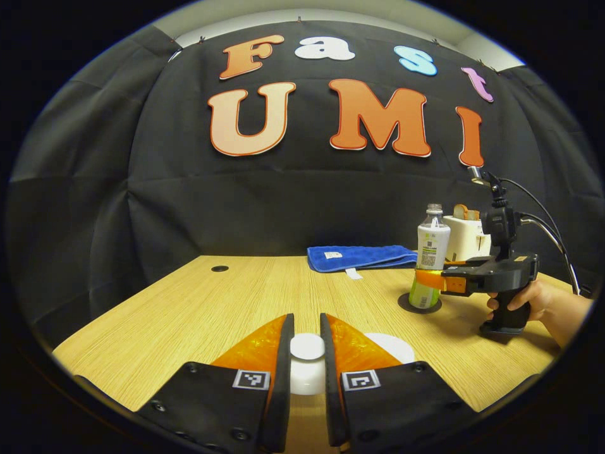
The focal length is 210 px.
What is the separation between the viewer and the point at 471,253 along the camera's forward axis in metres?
0.439

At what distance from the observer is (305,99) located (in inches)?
21.64

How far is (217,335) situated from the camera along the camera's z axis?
10.27 inches

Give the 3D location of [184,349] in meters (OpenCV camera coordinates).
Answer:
(-0.175, 0.202, 0.207)

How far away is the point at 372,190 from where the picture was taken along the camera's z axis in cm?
62.2

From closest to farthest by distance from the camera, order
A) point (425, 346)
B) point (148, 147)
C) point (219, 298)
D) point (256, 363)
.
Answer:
point (256, 363) < point (425, 346) < point (219, 298) < point (148, 147)

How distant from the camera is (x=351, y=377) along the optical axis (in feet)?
0.212

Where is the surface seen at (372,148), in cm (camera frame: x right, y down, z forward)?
(22.3, -28.9, 58.0)

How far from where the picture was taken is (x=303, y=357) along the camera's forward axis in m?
0.094

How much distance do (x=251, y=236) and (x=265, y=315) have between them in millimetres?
408

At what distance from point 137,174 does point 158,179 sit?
0.318ft

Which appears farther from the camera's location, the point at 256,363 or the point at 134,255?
the point at 134,255

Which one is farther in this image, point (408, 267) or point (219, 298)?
point (408, 267)

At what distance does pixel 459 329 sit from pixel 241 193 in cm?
71.7

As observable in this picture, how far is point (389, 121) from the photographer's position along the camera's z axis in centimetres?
53.7

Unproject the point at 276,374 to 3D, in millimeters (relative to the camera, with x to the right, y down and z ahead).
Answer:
(-13, 80, 72)

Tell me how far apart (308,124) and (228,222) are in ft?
1.526

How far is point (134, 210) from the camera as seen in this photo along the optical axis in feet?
1.778

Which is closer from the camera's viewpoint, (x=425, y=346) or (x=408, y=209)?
(x=425, y=346)

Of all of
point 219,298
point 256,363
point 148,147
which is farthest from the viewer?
point 148,147

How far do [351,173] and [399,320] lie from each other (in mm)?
499

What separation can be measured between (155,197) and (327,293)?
672mm

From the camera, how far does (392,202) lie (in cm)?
62.5
